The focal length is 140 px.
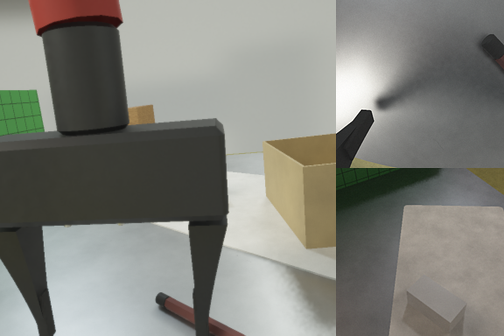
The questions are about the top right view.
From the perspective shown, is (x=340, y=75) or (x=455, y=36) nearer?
(x=455, y=36)

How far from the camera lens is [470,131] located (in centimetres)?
10.0

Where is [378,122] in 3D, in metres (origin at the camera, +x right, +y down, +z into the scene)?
(-0.033, 0.030, 0.108)

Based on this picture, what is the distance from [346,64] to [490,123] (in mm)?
115

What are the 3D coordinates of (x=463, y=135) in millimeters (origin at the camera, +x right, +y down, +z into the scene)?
(34, 41, 102)

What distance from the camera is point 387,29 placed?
80mm

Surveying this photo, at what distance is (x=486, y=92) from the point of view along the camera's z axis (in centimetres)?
8.7

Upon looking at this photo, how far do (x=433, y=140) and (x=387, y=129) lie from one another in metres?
0.04

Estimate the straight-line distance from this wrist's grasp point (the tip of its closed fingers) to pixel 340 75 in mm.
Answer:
86

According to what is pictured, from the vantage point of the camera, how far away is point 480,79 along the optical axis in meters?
0.08

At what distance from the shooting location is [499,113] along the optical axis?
9.1cm

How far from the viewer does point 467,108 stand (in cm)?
9.3

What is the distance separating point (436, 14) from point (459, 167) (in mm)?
134

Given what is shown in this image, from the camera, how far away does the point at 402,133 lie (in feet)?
0.36

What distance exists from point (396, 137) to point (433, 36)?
8.4 cm

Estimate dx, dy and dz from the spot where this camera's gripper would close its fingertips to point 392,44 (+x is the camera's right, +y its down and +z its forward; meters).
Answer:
(-0.037, -0.046, -0.006)

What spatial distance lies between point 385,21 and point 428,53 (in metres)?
0.03

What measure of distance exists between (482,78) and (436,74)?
30 millimetres

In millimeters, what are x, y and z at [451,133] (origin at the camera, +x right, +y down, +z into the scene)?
(24, 38, 103)

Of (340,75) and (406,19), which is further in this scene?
(340,75)

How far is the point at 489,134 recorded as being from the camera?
0.10 meters

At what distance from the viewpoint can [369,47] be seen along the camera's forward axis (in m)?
0.09
